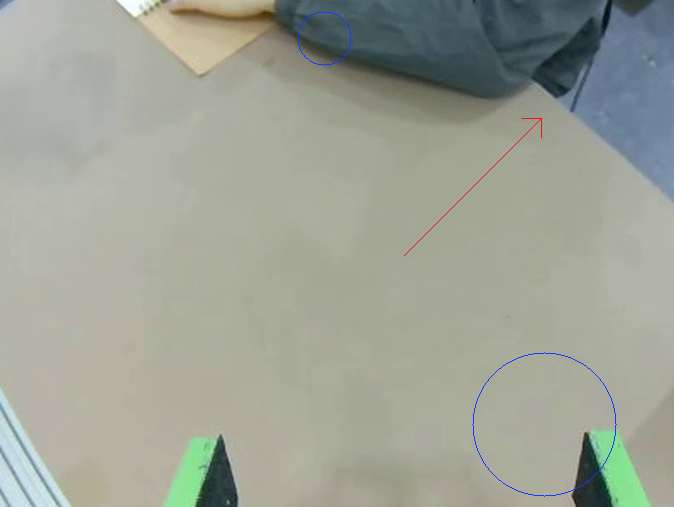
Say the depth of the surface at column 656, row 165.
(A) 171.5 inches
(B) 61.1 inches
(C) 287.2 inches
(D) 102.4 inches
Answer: (B) 61.1 inches
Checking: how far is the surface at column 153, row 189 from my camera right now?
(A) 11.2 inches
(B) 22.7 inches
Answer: (B) 22.7 inches
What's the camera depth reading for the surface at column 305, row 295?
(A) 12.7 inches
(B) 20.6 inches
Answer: (B) 20.6 inches
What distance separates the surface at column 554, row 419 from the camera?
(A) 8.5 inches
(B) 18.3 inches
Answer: (B) 18.3 inches
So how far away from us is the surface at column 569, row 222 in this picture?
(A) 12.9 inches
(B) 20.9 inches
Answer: (B) 20.9 inches
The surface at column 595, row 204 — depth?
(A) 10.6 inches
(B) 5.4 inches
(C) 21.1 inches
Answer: (C) 21.1 inches
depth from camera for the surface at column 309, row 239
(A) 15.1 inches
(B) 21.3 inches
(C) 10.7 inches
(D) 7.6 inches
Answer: (B) 21.3 inches
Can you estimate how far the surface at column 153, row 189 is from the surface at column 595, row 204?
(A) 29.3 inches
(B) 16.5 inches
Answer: (B) 16.5 inches
